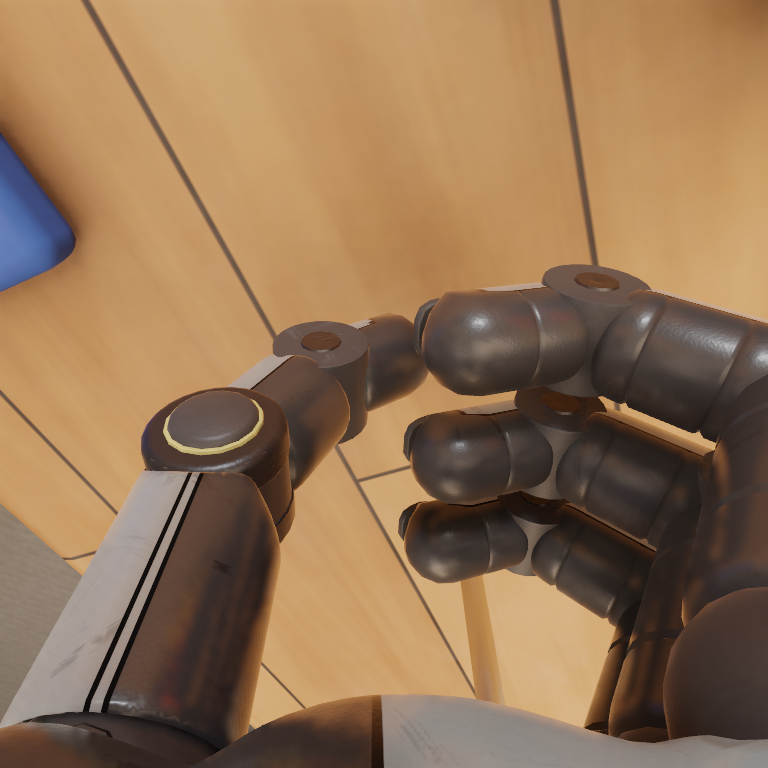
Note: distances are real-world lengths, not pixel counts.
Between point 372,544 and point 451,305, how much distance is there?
19.6 cm

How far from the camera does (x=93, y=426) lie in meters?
0.22

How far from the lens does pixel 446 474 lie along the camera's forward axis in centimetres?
10.9

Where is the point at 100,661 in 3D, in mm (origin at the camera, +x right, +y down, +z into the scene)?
(-35, 34, 63)

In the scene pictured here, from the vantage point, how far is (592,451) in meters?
0.11

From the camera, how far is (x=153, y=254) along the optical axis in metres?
0.18

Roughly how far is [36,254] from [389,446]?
0.482 feet

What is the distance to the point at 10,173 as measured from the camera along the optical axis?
0.498ft

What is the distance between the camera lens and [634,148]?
160 millimetres

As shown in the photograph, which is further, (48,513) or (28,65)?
(48,513)

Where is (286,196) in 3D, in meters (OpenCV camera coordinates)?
(-0.032, -0.062, 0.168)

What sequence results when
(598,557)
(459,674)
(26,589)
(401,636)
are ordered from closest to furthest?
(598,557), (401,636), (459,674), (26,589)

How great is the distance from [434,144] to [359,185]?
2.7 cm

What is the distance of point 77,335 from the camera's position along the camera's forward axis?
0.20 metres

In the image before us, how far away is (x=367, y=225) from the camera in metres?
0.17

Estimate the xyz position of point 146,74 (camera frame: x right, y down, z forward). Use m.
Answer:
(-0.070, -0.091, 0.149)

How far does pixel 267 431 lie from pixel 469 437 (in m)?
0.04

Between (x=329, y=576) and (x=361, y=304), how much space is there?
0.540 ft

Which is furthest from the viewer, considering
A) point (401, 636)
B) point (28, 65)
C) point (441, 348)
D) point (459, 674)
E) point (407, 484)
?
point (459, 674)

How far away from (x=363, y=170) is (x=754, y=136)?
0.398ft

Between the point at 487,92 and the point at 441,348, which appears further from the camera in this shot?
the point at 487,92

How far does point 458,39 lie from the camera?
0.473 feet

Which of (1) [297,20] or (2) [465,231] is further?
(2) [465,231]
